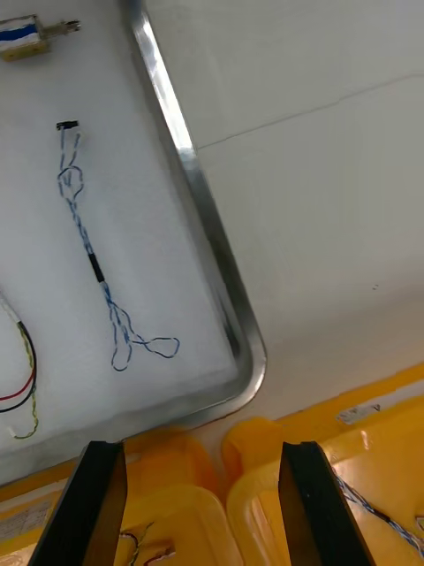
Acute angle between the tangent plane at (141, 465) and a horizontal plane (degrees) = 83
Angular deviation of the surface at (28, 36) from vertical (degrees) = 86
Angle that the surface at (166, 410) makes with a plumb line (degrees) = 22
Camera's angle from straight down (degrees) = 10
